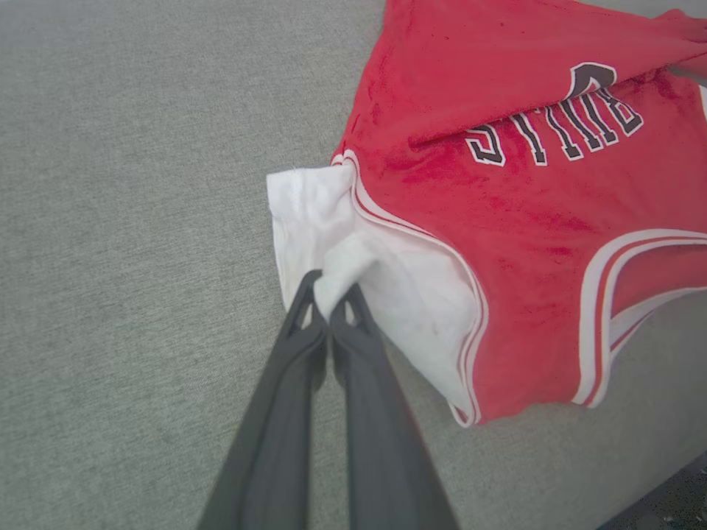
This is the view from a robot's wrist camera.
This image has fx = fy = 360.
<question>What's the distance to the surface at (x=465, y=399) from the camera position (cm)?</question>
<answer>16.8 cm.</answer>
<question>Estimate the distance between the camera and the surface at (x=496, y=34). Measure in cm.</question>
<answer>28.4 cm.</answer>
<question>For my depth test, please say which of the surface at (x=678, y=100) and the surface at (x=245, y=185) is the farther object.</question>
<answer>The surface at (x=678, y=100).</answer>
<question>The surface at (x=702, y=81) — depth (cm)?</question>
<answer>30.7 cm.</answer>
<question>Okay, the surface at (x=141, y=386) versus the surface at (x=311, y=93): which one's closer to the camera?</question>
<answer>The surface at (x=141, y=386).</answer>
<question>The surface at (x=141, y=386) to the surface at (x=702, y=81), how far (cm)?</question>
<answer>49.0 cm.</answer>
